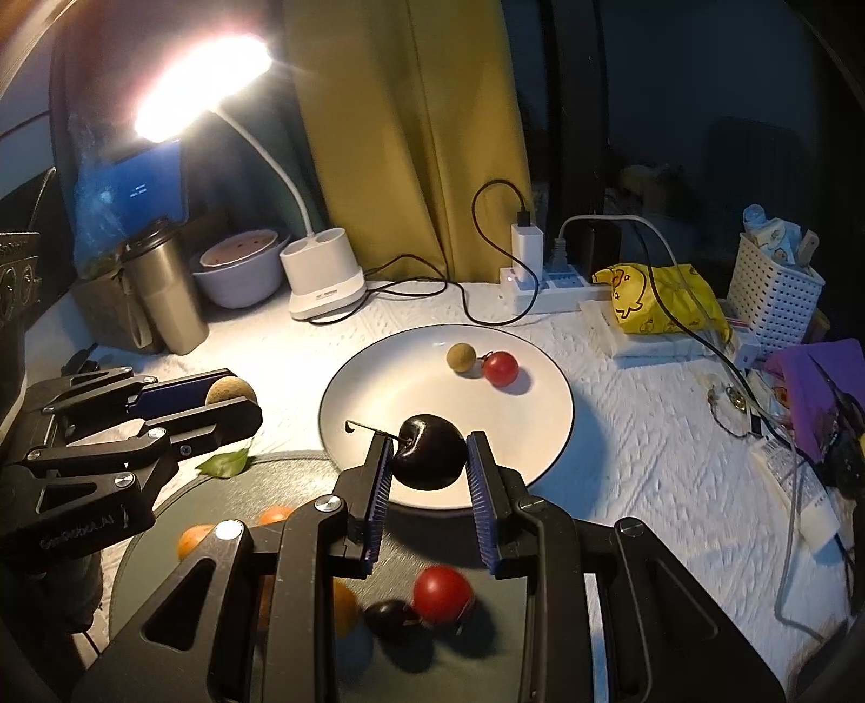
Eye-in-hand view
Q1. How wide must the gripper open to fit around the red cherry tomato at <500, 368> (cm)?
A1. 2.8 cm

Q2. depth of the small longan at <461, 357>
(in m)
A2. 0.272 m

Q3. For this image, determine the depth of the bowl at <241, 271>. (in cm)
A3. 35.9 cm

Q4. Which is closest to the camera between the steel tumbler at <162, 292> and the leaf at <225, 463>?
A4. the leaf

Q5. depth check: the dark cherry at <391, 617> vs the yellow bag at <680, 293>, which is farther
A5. the yellow bag

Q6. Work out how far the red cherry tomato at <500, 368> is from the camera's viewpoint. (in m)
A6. 0.251 m

